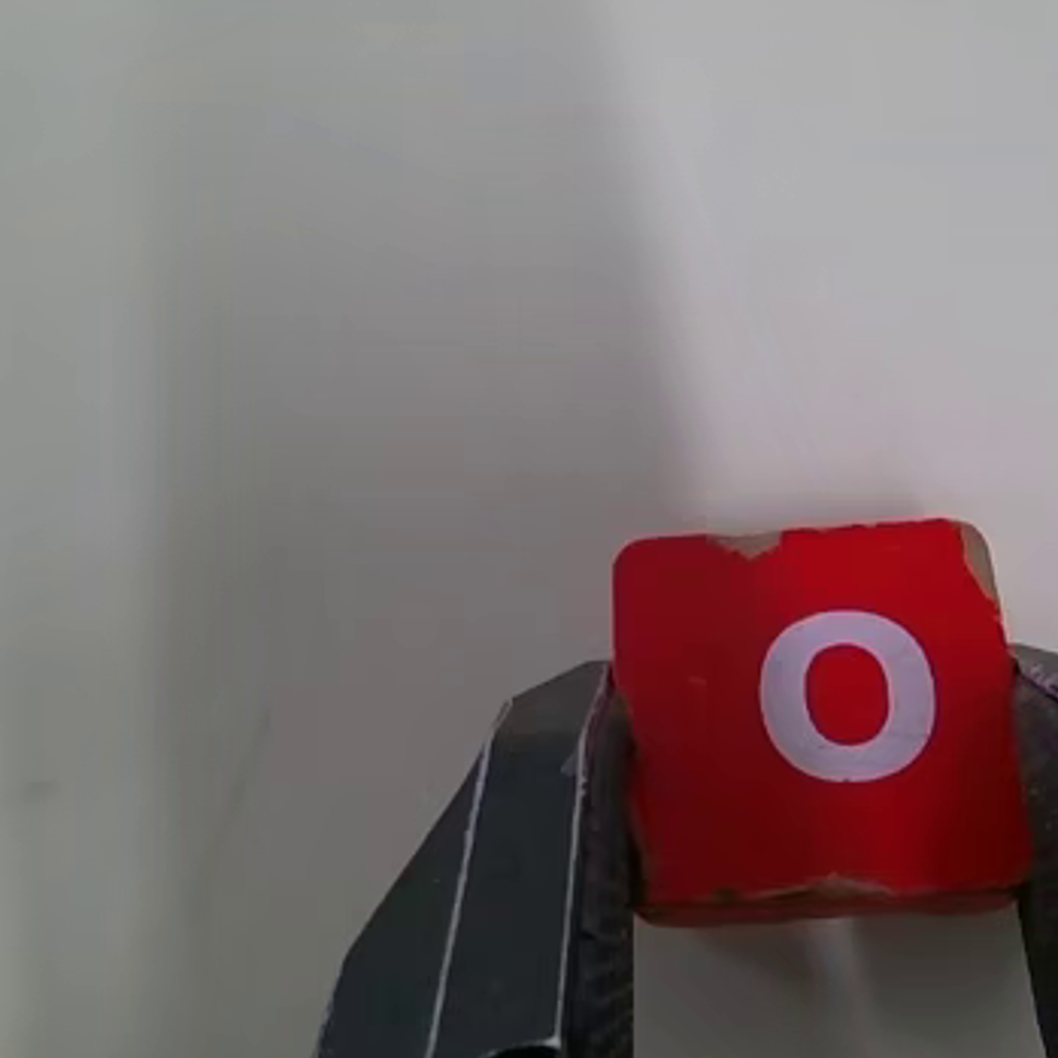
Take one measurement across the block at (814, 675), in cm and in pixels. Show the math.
Physical size ≈ 2.9 cm
Edge pixels: (804, 531), (829, 885)
Size in pixels = sqrt((829 - 804)^2 + (885 - 531)^2) = 355 px
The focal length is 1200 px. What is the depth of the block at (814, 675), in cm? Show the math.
Depth = focal length * physical size / size in pixels = 1200 * 2.9 / 355 = 9.8 cm
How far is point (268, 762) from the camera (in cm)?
11.1
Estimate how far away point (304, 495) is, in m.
0.120
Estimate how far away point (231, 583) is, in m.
0.117
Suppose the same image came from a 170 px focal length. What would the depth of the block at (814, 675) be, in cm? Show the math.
Depth = focal length * physical size / size in pixels = 170 * 2.9 / 355 = 1.4 cm
